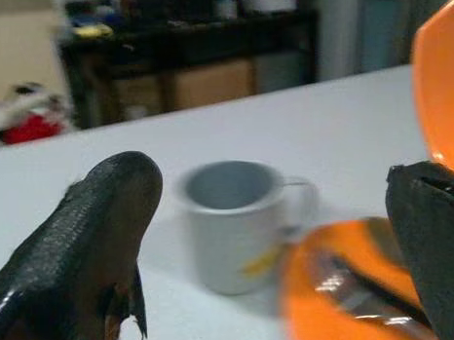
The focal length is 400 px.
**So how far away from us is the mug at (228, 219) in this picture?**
approx. 28.2 cm

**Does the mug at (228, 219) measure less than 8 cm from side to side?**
no

